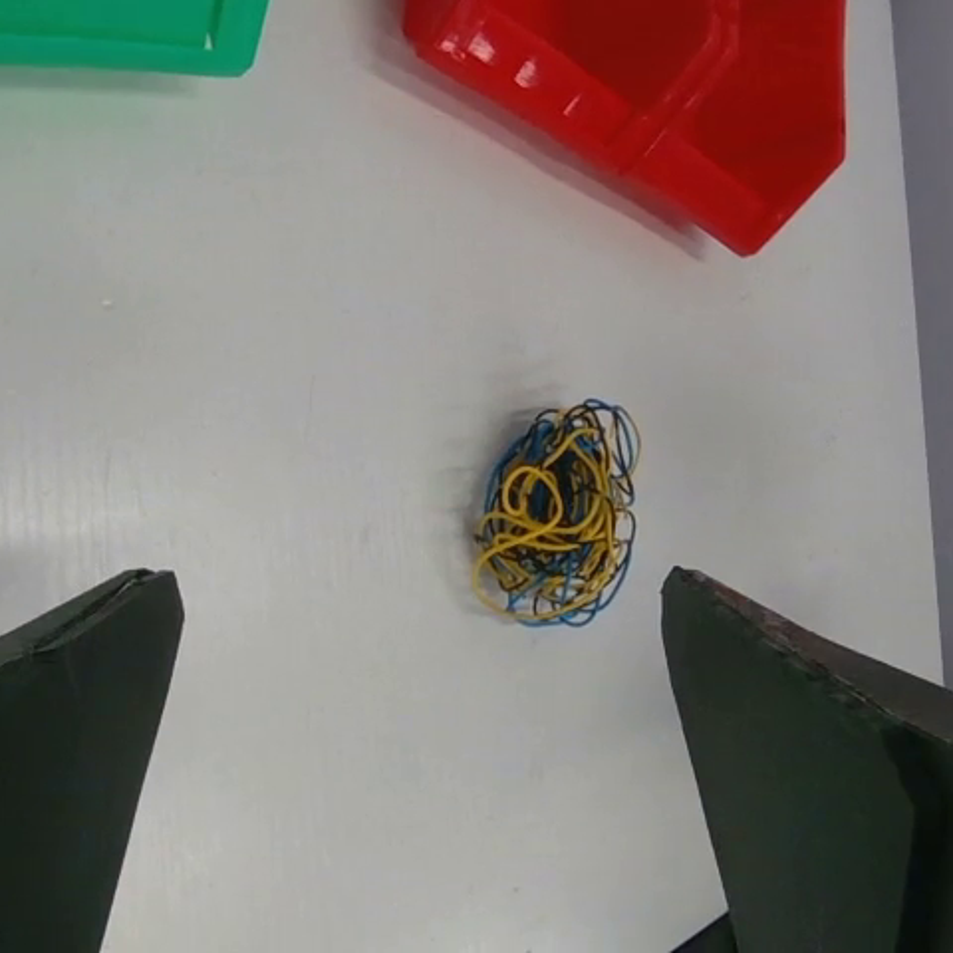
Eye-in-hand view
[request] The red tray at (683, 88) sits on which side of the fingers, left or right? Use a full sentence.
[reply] Measured against the claw, the red tray at (683, 88) lies right.
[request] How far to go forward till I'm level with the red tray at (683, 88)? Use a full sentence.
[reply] The remaining forward travel before the fingers are even with the red tray at (683, 88) is 282 mm.
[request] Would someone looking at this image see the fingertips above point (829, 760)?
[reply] Yes.
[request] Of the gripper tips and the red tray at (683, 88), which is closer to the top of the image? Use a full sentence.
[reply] The red tray at (683, 88) is closer to the top edge than the gripper tips.
